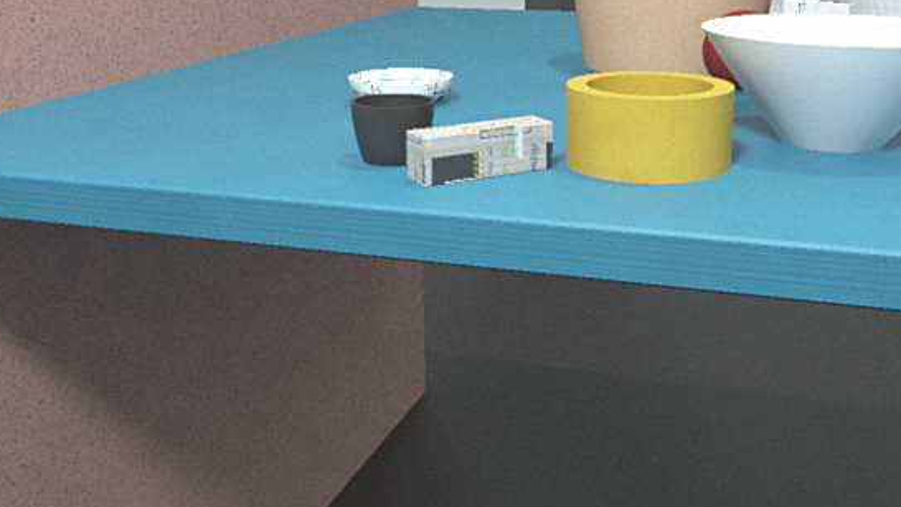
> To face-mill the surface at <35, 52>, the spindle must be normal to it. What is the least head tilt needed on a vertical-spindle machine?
about 90°
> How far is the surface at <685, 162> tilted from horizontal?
about 90°
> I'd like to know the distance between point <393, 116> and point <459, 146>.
about 5.1 centimetres
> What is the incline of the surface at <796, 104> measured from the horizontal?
about 52°
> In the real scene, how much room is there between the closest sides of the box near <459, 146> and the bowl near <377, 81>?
about 17.5 centimetres
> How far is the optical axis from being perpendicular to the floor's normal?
about 19°
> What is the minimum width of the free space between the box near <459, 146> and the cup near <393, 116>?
about 2.2 centimetres
